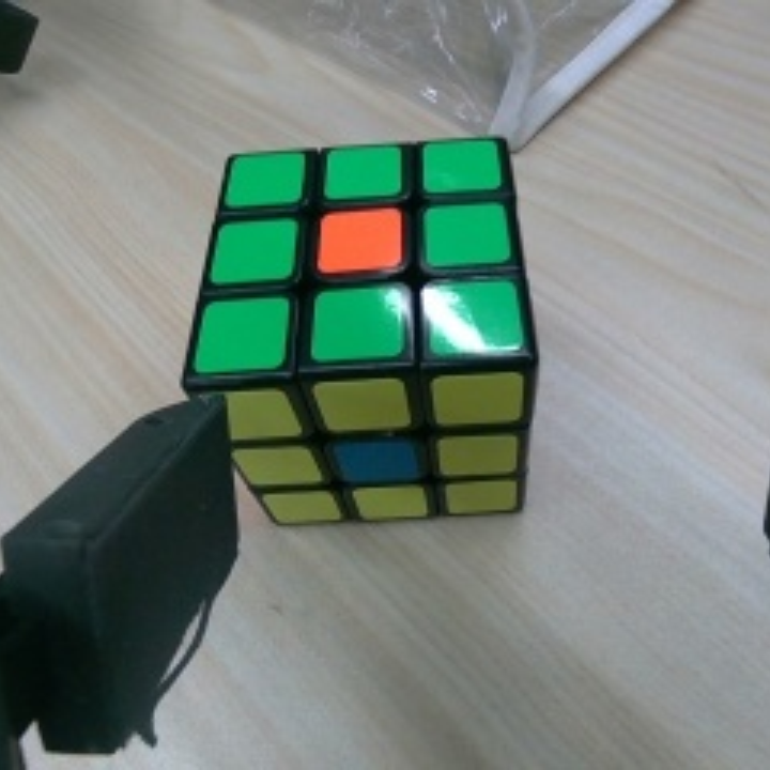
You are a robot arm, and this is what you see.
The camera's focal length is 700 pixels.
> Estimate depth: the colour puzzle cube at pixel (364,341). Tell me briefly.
The camera is separated from the colour puzzle cube at pixel (364,341) by 111 millimeters.
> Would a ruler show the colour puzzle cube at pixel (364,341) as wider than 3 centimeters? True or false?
True.
